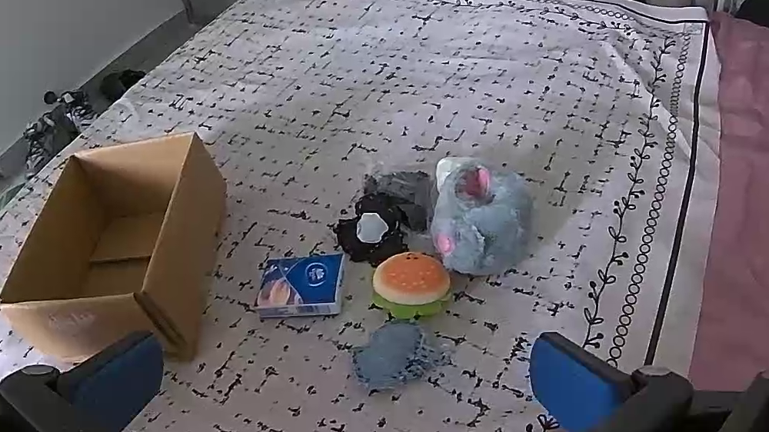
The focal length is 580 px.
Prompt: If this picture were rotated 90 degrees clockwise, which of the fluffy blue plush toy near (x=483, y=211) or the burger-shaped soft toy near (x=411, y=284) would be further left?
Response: the burger-shaped soft toy

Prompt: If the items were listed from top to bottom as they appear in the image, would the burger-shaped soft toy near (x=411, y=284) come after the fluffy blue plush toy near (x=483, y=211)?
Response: yes

